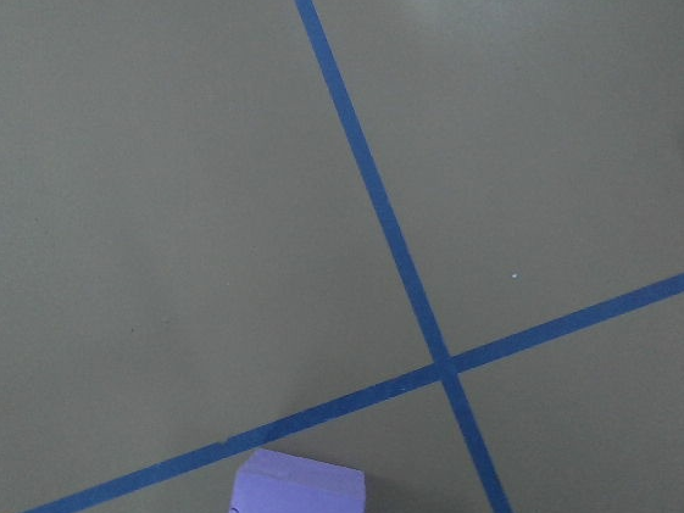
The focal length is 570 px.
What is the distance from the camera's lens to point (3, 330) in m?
0.317

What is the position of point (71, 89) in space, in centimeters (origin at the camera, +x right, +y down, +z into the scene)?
(-16.3, -10.0, 33.8)

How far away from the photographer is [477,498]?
0.975 feet

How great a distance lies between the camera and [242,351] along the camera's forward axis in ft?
1.024

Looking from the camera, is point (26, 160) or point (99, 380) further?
point (26, 160)

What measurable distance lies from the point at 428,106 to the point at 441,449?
0.192 meters

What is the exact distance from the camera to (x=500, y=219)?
1.048 feet

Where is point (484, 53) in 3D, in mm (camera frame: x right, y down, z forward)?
(83, -119, 334)

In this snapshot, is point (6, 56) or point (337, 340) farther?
point (6, 56)

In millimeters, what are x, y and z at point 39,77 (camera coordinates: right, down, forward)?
(-183, -109, 339)

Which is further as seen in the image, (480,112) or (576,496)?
(480,112)

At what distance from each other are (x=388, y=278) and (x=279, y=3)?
178mm

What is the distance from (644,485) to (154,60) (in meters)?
0.362

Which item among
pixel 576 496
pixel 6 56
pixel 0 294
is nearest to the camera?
pixel 576 496

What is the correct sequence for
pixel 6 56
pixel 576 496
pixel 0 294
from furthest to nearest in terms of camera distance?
pixel 6 56 > pixel 0 294 > pixel 576 496

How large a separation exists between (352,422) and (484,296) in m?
0.099

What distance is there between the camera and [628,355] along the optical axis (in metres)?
0.306

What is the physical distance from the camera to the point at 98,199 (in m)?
0.327

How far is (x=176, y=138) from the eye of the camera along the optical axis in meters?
0.331

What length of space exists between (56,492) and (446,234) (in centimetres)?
25.8

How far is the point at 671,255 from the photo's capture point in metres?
0.314

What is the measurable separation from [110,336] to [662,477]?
307mm

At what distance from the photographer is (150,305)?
0.317 meters
